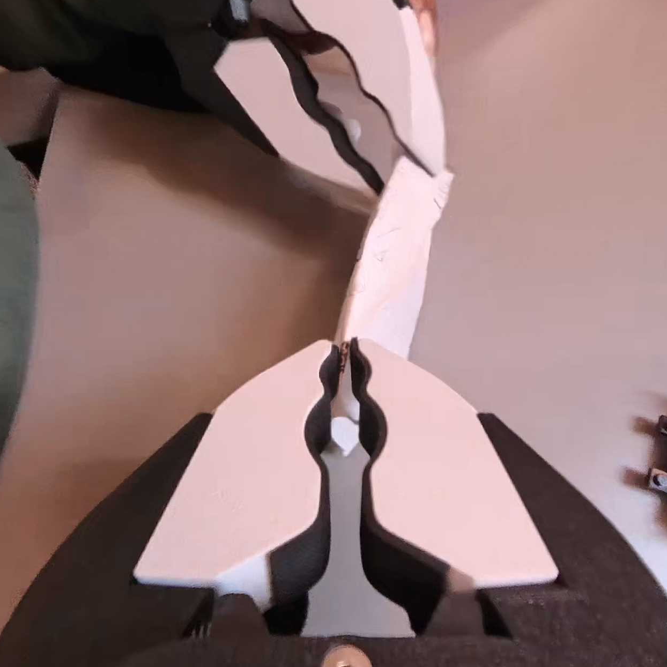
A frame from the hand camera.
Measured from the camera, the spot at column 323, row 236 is 252 millimeters away.
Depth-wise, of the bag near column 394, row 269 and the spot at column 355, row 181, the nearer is the bag near column 394, row 269.
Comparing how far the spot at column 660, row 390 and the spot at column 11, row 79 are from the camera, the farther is the spot at column 11, row 79.
